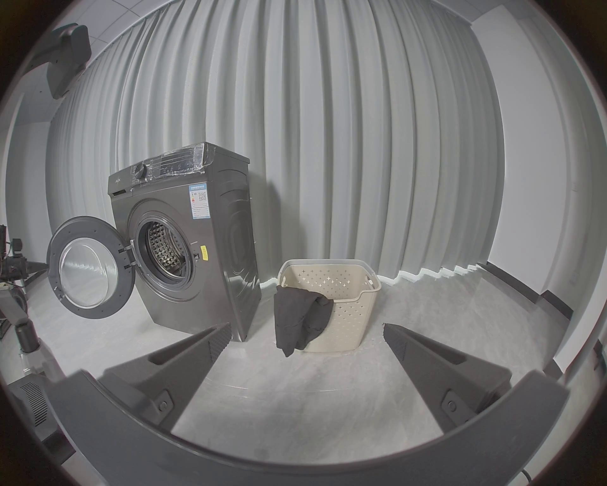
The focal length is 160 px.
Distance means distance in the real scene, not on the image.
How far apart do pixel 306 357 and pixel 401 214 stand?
3.398 ft

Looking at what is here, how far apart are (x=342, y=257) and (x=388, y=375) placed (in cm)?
75.9

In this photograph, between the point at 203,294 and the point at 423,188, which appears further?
the point at 423,188

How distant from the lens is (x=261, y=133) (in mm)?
889

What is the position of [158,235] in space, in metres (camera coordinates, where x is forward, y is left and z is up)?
(0.694, 0.773, 0.036)

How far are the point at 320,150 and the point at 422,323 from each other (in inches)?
45.92

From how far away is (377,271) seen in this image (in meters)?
1.205

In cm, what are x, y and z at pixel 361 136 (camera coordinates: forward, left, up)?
(88.7, -35.4, 65.9)

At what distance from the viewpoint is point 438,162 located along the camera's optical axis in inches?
34.25

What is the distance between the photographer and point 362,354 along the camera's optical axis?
63.8 centimetres

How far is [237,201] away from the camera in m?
0.673

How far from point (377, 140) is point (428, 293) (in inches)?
43.87

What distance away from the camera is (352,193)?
0.975 meters

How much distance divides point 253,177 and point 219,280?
2.162 ft

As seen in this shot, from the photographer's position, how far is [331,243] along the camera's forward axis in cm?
113.4

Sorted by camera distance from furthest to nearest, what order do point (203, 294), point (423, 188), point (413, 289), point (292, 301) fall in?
point (413, 289), point (423, 188), point (203, 294), point (292, 301)

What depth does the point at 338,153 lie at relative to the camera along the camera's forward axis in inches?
36.37

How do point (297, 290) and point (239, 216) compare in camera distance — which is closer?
point (297, 290)

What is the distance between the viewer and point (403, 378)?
489mm

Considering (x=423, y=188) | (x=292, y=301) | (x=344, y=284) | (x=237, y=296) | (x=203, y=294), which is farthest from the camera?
(x=423, y=188)

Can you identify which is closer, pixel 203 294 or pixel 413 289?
pixel 203 294

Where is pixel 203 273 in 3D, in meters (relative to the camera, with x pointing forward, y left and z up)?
(0.559, 0.384, -0.119)

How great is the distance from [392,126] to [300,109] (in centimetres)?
59.3
